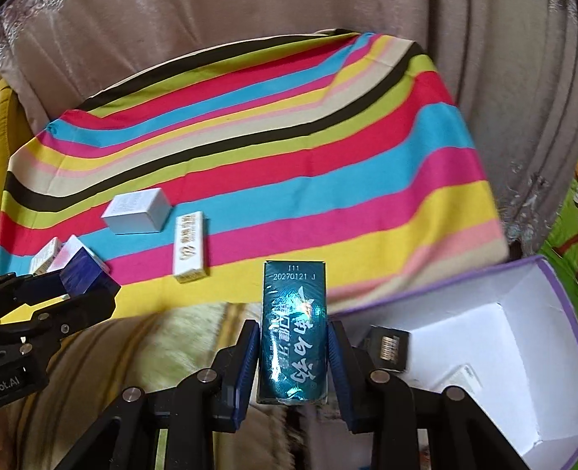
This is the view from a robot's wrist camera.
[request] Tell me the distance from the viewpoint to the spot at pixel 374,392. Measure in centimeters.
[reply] Approximately 6.7 centimeters
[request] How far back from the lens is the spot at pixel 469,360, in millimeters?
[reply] Approximately 236 millimeters
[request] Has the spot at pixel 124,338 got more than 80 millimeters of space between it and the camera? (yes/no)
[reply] Yes
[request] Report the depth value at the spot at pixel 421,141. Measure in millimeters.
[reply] Approximately 246 millimeters
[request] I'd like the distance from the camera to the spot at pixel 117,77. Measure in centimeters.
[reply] Approximately 48.3 centimeters
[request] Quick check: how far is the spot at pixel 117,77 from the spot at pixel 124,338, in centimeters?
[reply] Approximately 69.8 centimeters
